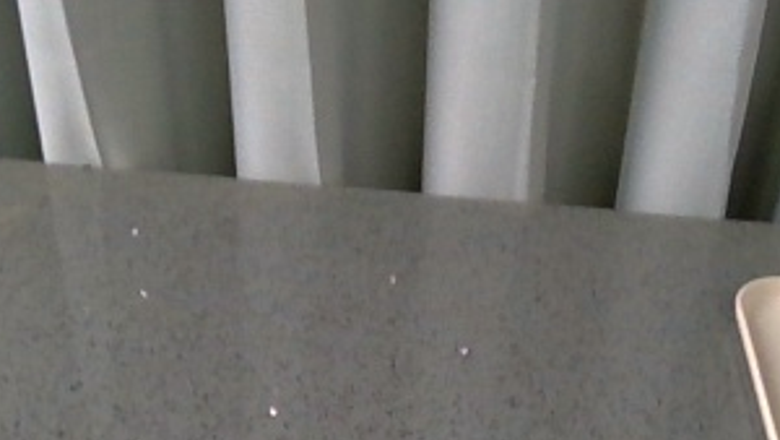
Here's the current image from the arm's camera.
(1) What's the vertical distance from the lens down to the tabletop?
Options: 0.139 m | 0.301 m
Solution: 0.301 m
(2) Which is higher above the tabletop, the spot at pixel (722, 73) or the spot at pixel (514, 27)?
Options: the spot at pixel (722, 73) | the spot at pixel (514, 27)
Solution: the spot at pixel (514, 27)
